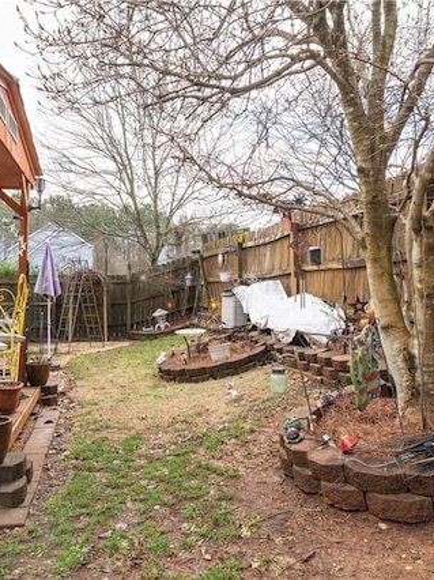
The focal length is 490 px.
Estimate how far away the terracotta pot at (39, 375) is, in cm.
584.8
